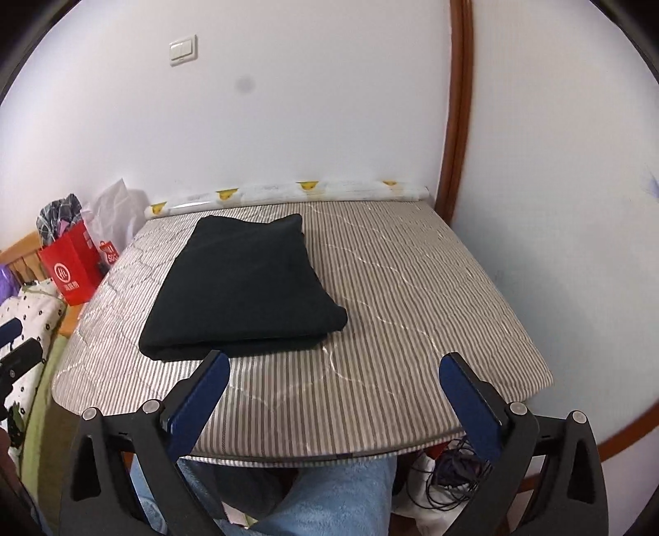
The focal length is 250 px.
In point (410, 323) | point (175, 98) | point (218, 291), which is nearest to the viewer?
point (218, 291)

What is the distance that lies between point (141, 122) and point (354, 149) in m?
0.670

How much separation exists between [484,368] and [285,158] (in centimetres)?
69.6

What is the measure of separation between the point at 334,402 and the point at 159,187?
2.600 ft

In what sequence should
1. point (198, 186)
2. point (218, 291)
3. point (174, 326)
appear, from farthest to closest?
point (198, 186) > point (218, 291) > point (174, 326)

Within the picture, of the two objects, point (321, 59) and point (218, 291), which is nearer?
point (218, 291)

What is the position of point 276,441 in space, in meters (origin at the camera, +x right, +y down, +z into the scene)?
(-0.070, 0.188, 0.252)

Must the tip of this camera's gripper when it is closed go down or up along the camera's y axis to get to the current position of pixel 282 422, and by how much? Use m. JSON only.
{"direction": "down", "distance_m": 0.135}

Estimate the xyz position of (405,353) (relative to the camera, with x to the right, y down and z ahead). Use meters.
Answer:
(0.100, 0.105, 0.350)

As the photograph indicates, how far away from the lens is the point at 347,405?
0.293 metres

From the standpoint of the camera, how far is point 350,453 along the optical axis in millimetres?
250

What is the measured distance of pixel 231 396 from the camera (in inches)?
11.39

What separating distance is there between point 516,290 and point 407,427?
480 millimetres

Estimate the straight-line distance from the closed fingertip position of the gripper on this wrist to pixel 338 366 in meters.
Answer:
0.219

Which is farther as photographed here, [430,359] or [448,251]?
[448,251]

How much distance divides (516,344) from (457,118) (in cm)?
61.7

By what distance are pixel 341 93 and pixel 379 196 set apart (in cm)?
32.6

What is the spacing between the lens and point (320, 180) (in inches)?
28.56

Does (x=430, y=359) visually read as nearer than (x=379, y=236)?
Yes

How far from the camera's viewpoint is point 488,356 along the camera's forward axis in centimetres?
34.0

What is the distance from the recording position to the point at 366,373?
1.070 feet

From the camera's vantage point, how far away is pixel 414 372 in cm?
32.7

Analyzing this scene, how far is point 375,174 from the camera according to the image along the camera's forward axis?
734 millimetres

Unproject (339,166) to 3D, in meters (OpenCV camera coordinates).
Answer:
(0.009, -0.334, 0.708)

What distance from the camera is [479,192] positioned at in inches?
24.74

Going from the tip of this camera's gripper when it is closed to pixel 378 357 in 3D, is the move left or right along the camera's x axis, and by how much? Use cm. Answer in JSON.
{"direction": "right", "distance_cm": 5.8}

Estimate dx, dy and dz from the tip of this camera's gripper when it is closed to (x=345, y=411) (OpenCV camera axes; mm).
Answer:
(11, 125, 158)
